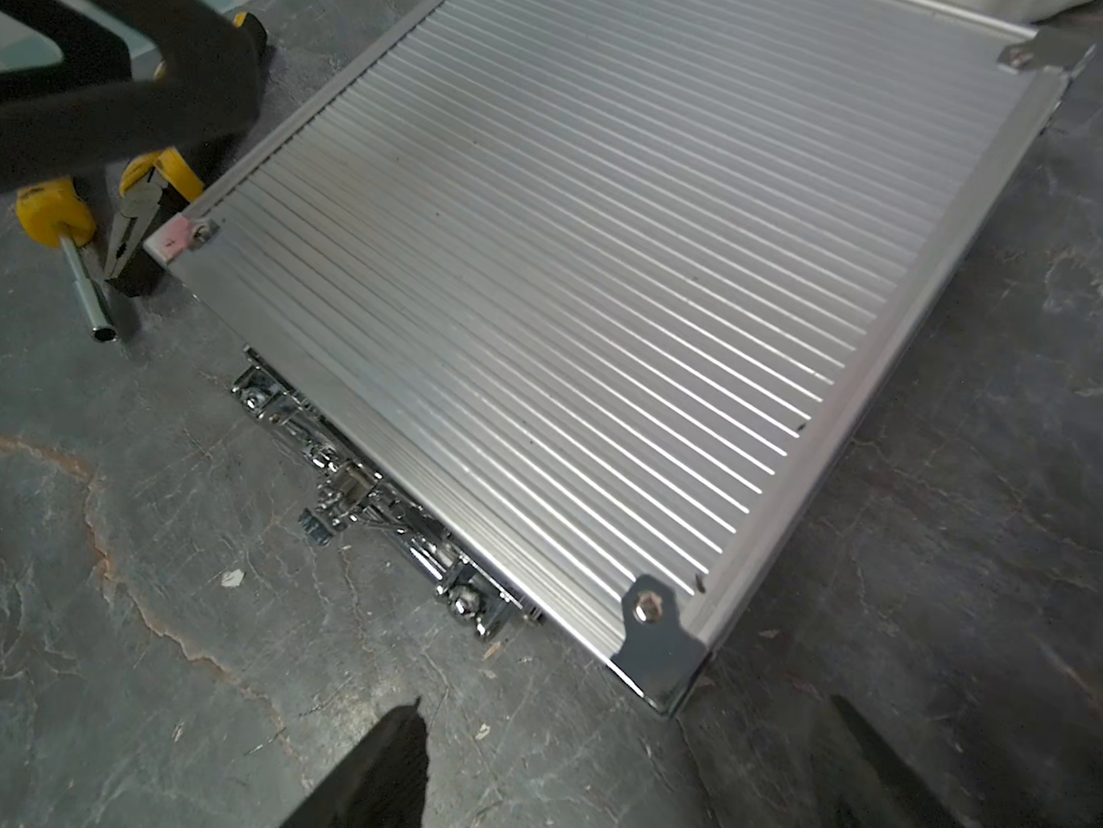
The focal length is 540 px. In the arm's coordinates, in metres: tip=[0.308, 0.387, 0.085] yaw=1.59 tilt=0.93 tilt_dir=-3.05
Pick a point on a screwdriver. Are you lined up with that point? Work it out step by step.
Screwdriver: pixel (57, 223)
Spot straight below the gripper: (638, 743)
Gap right in the picture ≈ -0.273 m
Gap up in the picture ≈ 0.204 m
Picture right, in the arm's axes = (cos(yaw), sin(yaw)) = (cos(1.59), sin(1.59)) = (-0.019, 1.000)
Picture up, in the arm's axes = (-sin(yaw), cos(yaw)) = (-1.000, -0.019)
Move = gap right × picture right + gap up × picture up = -0.273 × (-0.019, 1.000) + 0.204 × (-1.000, -0.019) = (-0.199, -0.277) m
New position = tip + move = (0.308, 0.387) + (-0.199, -0.277) = (0.109, 0.110) m
Length of the move = √((-0.199)² + (-0.277)²) = 0.341 m
Lined up (within 0.02 m)? 0.341 ≥ 0.02, so no
